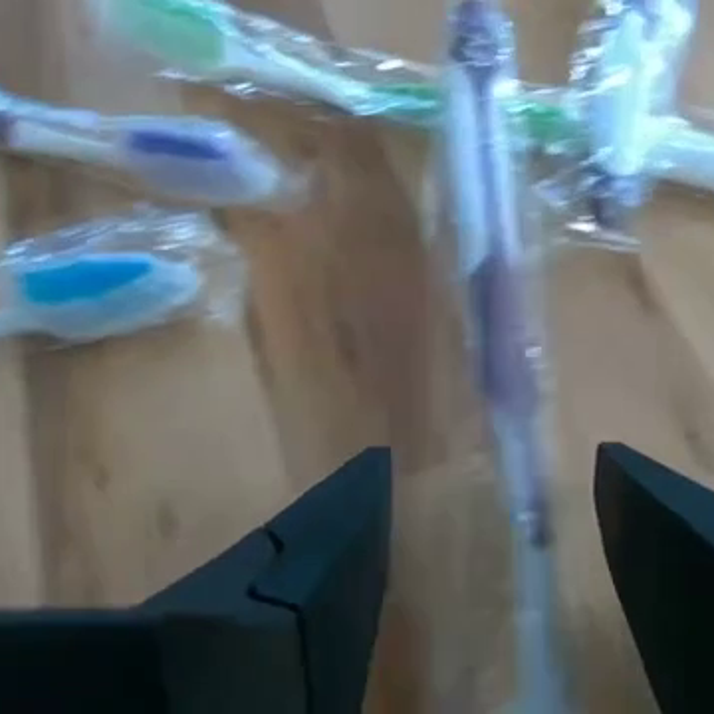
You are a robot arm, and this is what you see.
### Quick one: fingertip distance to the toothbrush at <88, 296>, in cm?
8

